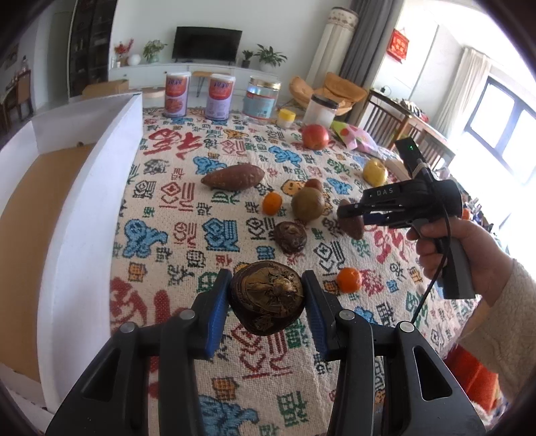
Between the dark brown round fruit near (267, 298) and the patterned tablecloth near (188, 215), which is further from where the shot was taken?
the patterned tablecloth
